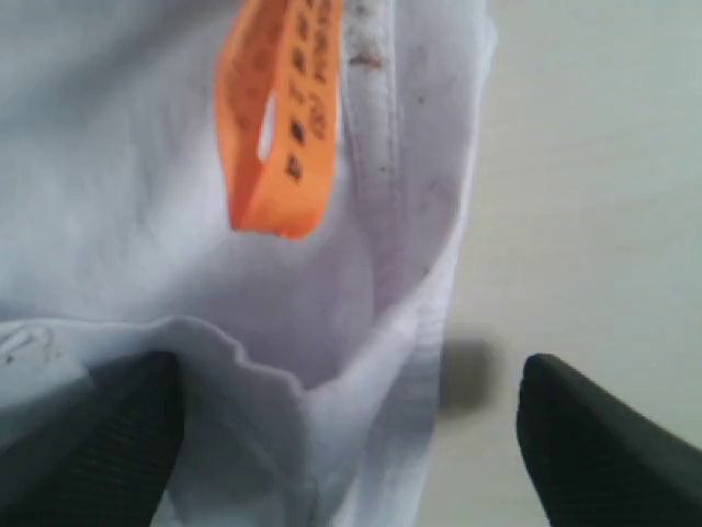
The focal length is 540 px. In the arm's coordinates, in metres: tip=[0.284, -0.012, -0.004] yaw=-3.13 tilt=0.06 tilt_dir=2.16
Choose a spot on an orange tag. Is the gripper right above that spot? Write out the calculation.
Orange tag: at (281, 46)
Going straight down, the gripper lands at: (346, 386)
Gap right in the image ~ -0.011 m
Gap up in the image ~ 0.072 m
Image right, in the arm's axes = (cos(yaw), sin(yaw)) = (cos(-3.13), sin(-3.13)) = (-1.000, -0.012)
Image up, in the arm's axes = (-sin(yaw), cos(yaw)) = (0.012, -1.000)
Move = gap right * image right + gap up * image up = -0.011 * (-1.000, -0.012) + 0.072 * (0.012, -1.000) = (0.012, -0.072) m
New position = tip + move = (0.284, -0.012) + (0.012, -0.072) = (0.296, -0.084) m
Distance to move = sqrt(0.012**2 + (-0.072)**2) = 0.073 m
Lined up (within 0.02 m)? 0.073 >= 0.02, so no
